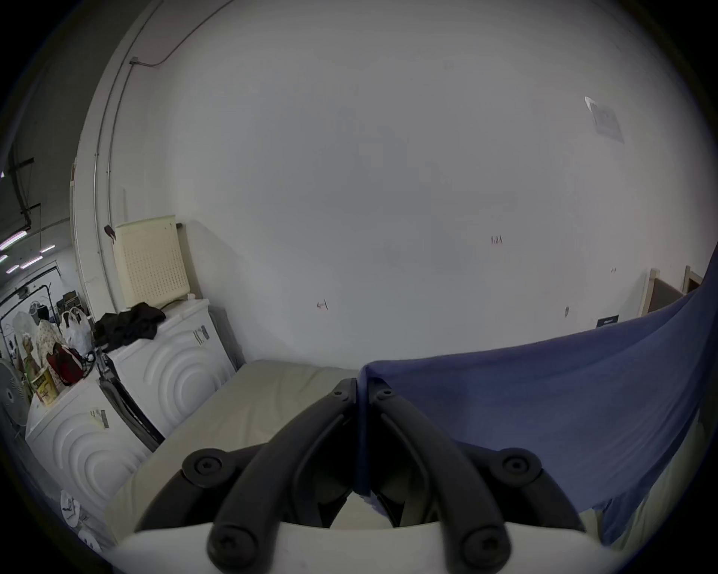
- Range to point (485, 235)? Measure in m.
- The depth is 0.589 m.
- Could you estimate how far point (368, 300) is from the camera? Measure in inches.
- 30.6 in.
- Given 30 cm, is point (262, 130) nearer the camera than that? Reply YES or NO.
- NO
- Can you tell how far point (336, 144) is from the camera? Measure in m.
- Point (336, 144) sits about 0.620 m away.
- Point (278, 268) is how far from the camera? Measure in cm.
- Roughly 84.5 cm.
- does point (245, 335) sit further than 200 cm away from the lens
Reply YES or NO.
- NO
